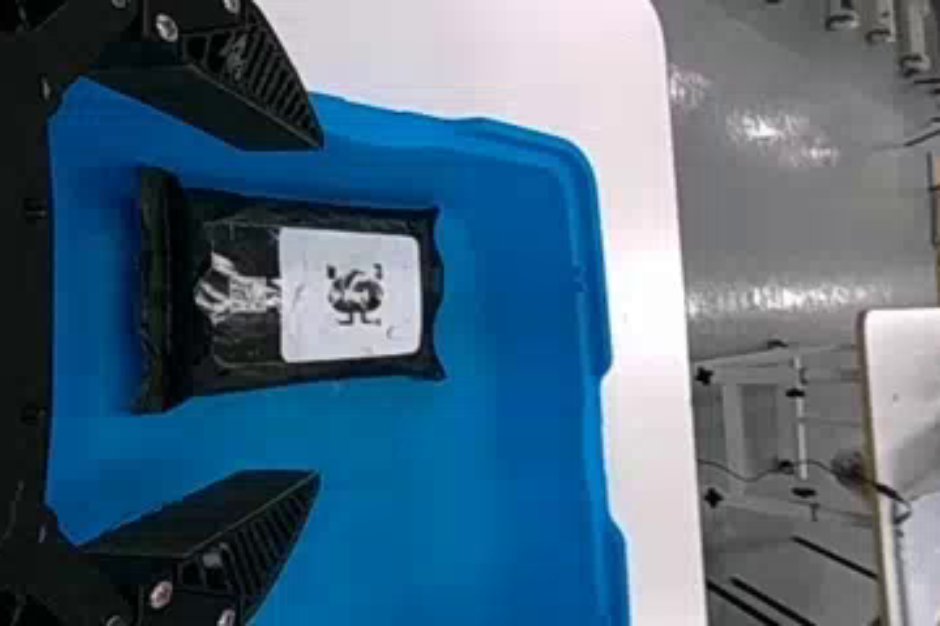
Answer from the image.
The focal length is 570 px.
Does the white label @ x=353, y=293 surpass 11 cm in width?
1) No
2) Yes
1
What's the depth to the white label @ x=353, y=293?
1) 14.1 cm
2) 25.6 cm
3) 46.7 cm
2
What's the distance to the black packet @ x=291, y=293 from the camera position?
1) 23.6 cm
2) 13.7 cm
1
